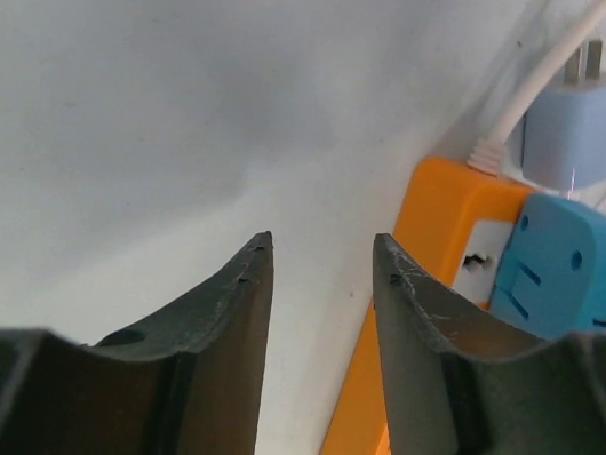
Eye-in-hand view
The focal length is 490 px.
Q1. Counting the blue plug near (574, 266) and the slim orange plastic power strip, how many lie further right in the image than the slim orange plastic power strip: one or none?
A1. one

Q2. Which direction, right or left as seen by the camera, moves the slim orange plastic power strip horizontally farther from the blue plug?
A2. left

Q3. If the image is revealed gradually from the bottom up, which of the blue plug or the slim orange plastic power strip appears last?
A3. the slim orange plastic power strip

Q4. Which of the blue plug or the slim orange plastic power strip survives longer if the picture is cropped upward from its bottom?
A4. the slim orange plastic power strip

